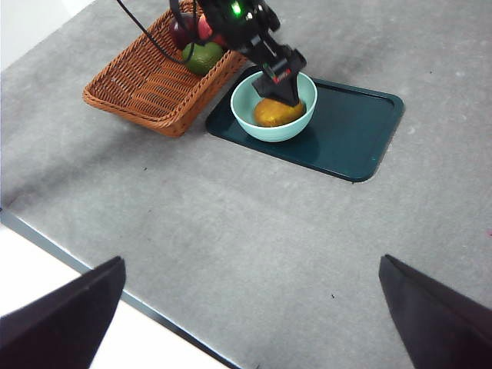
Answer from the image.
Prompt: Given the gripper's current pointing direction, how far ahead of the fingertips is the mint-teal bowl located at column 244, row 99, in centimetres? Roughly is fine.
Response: 41cm

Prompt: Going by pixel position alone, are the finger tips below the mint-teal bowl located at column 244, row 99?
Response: yes

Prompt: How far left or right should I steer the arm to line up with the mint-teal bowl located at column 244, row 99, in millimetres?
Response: left: 11mm

